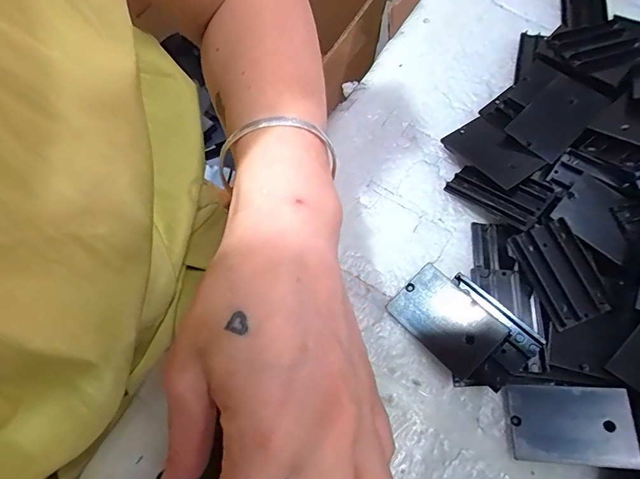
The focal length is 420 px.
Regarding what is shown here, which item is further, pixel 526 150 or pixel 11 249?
pixel 526 150

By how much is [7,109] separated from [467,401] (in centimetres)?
23.0

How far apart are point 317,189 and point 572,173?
179 millimetres

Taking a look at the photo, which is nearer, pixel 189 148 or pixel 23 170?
pixel 23 170

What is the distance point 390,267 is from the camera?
24.9cm

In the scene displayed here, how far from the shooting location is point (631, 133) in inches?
9.95

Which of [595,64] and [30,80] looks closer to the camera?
[30,80]

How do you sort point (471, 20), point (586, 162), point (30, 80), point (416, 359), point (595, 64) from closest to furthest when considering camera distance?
point (30, 80) < point (416, 359) < point (586, 162) < point (595, 64) < point (471, 20)

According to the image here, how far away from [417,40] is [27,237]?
29.3 cm

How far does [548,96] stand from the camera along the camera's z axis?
27.5cm

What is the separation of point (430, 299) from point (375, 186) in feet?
0.257

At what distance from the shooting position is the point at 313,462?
0.137 meters

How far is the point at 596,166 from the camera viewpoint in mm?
254

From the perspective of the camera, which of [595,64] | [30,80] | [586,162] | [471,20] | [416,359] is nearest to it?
[30,80]

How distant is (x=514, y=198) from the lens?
252 millimetres

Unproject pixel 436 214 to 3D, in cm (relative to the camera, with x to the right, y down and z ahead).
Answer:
(7.2, -1.6, 26.5)

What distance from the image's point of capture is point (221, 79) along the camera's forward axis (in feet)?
0.747

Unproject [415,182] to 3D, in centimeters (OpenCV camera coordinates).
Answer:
(6.1, -3.6, 27.1)

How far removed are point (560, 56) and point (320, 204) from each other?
22.4cm

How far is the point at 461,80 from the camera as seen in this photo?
30.5 cm

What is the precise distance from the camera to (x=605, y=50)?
284 mm

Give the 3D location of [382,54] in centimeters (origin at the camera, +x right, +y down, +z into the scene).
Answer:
(4.6, -13.5, 31.1)

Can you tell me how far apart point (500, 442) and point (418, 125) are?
0.641 ft
